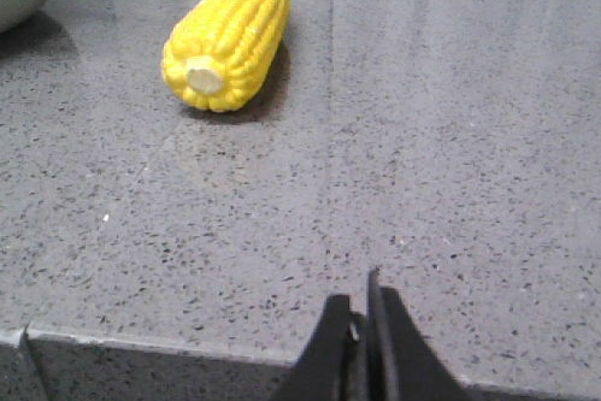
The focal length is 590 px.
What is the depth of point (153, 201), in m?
0.241
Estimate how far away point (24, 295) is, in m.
0.195
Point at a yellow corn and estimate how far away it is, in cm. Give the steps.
Location: (221, 47)
Endpoints: (182, 19), (273, 55)
Apparent span = sqrt((273 - 182)^2 + (55 - 19)^2) = 98 px
Actual span ≈ 4.8 cm
Depth = focal length * actual span / apparent span = 590 * 4.8 / 98 = 28.9 cm
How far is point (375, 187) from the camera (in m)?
0.258
